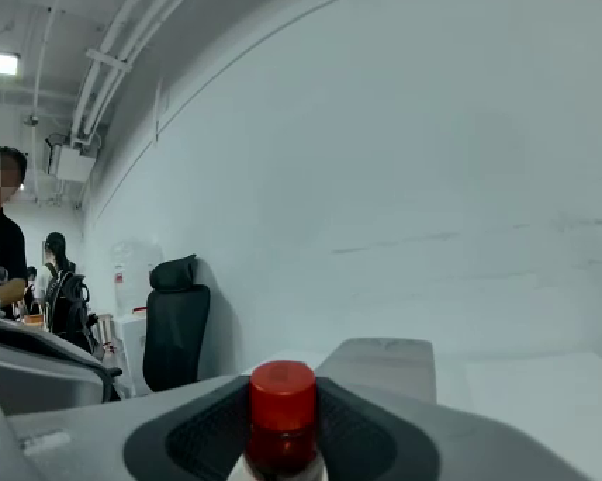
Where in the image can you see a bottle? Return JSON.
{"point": [283, 466]}
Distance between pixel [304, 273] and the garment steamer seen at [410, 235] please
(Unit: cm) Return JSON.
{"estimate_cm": null}
